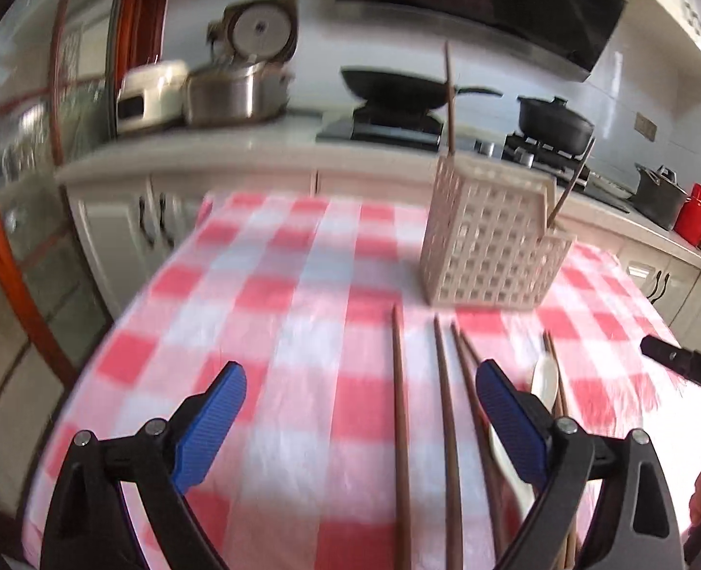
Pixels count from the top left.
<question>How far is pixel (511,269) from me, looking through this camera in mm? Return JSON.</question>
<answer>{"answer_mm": 269}</answer>
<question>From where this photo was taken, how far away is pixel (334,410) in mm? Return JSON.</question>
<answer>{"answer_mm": 207}</answer>
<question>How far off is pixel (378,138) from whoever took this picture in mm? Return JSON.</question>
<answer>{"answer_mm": 570}</answer>
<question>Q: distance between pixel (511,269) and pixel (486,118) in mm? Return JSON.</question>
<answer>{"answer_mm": 913}</answer>
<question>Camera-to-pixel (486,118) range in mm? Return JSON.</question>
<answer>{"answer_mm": 884}</answer>
